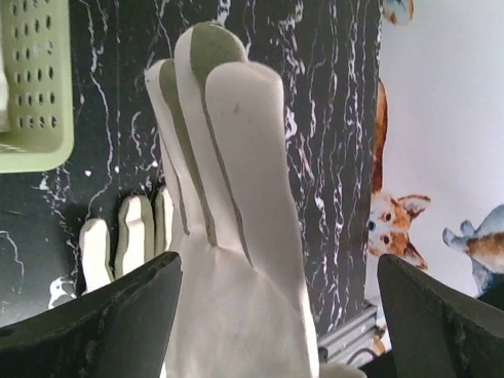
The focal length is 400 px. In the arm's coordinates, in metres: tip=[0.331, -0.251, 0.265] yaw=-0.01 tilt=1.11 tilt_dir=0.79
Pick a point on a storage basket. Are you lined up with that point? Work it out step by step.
Storage basket: at (42, 83)
Where the gripper would land, going straight down: (278, 260)
Offset right in the picture ≈ 0.006 m, ignoring height (the point only appears left of the landing spot because of the viewpoint)
Offset up in the picture ≈ 0.080 m
Picture right, in the arm's axes = (cos(yaw), sin(yaw)) = (cos(-0.01), sin(-0.01)) = (1.000, -0.010)
Picture up, in the arm's axes = (-sin(yaw), cos(yaw)) = (0.010, 1.000)
Move = offset right × picture right + offset up × picture up = 0.006 × (1.000, -0.010) + 0.080 × (0.010, 1.000) = (0.007, 0.080) m
Goal = tip + move = (0.331, -0.251) + (0.007, 0.080) = (0.338, -0.171) m
Length of the move = √(0.007² + 0.080²) = 0.080 m
Lined up (within 0.02 m)? 0.080 ≥ 0.02, so no
